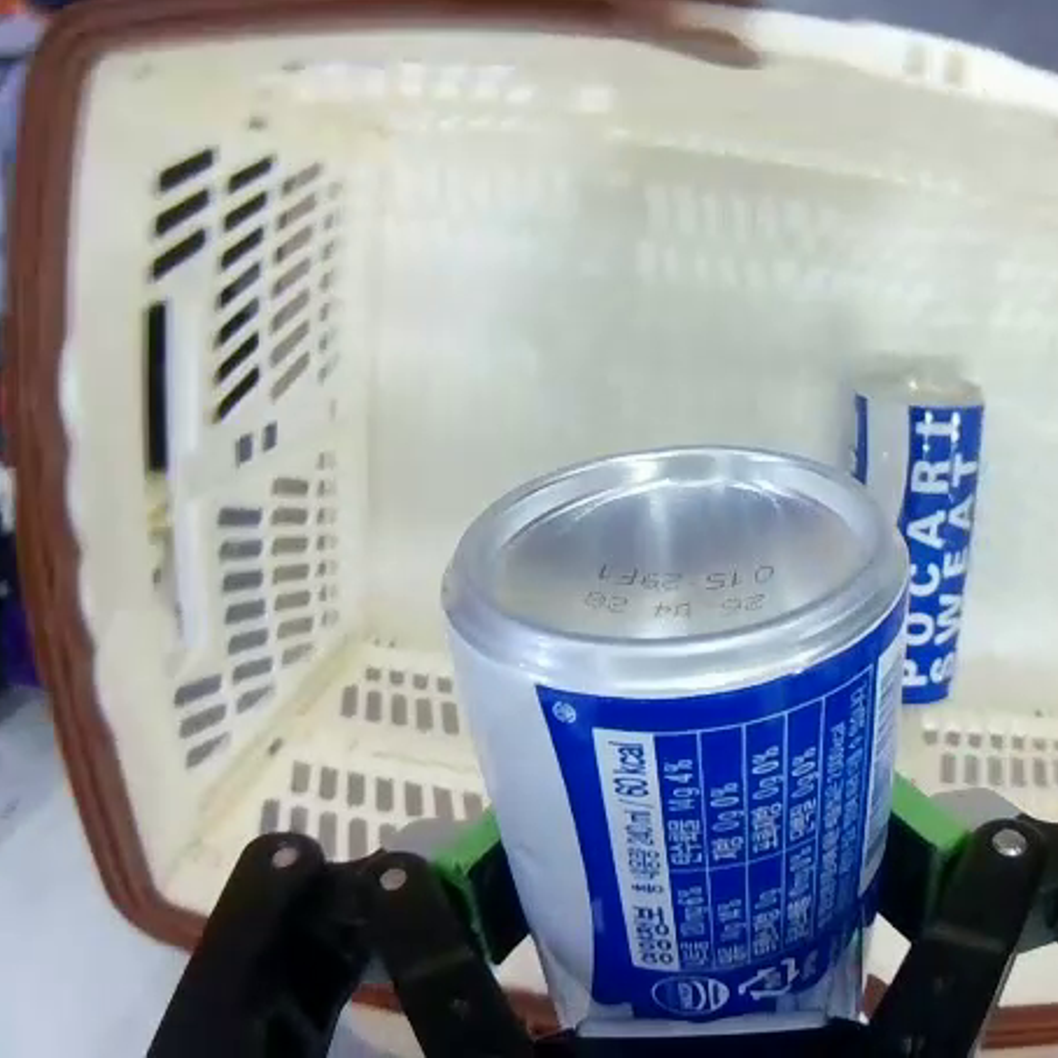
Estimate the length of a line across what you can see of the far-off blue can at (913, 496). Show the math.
True span ≈ 14.3 cm
Opposite edges: (906, 702), (919, 360)
Apparent span = √((919 - 906)² + (702 - 360)²) = 342 px
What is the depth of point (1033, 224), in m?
0.318
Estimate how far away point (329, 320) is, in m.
0.312
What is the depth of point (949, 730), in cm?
36.6
